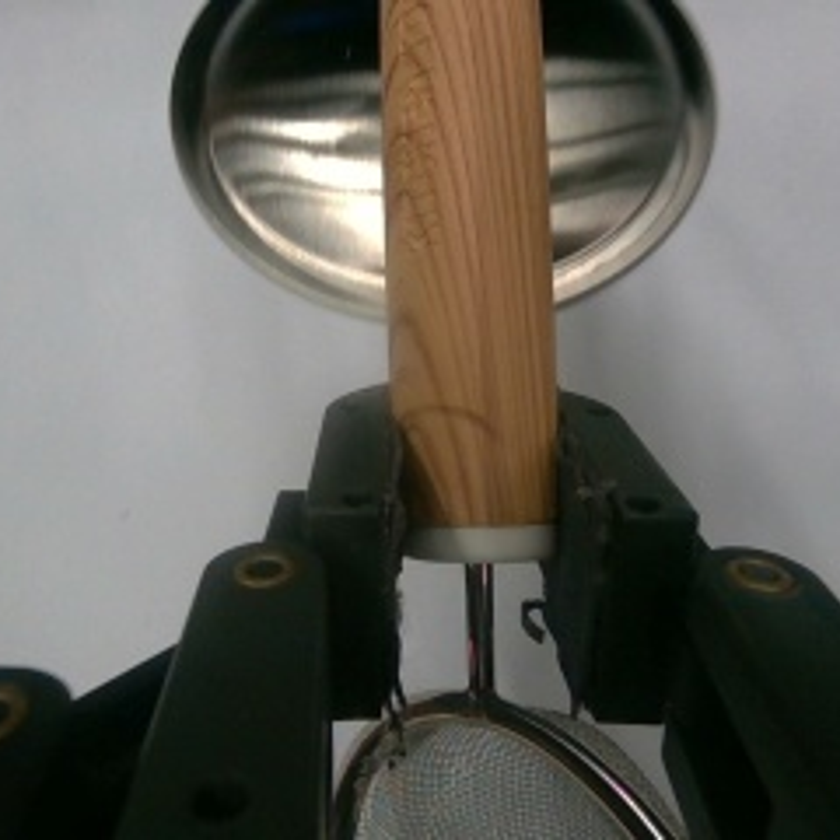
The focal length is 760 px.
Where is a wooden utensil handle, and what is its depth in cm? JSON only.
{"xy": [460, 43], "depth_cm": 9.6}
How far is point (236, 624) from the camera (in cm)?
6.4
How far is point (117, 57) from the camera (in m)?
0.22
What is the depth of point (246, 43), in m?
0.21
